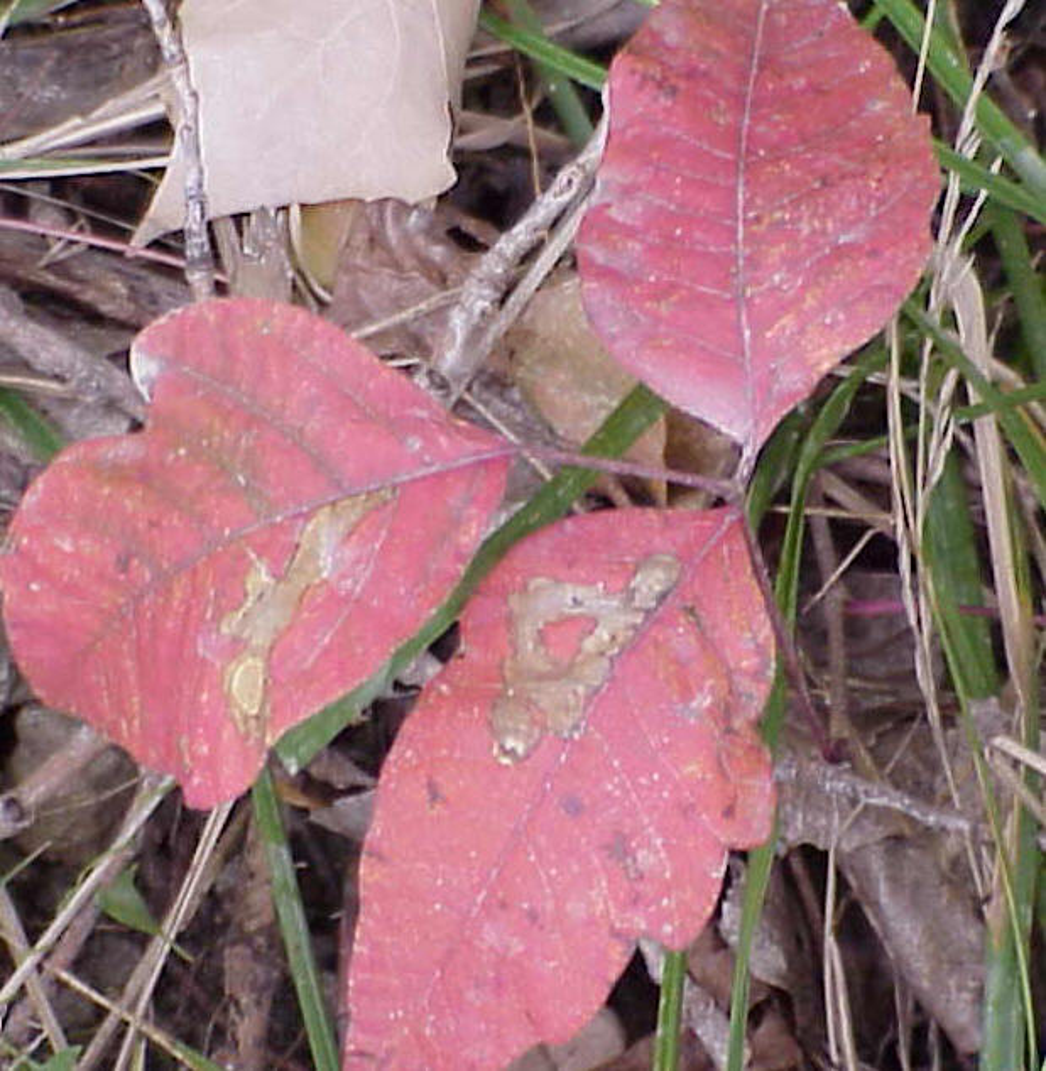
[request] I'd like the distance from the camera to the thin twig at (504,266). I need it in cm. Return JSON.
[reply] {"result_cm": 21.8}
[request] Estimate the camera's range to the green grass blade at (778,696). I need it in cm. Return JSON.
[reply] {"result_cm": 21.4}
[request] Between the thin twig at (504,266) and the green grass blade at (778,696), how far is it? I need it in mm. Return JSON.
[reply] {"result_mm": 51}
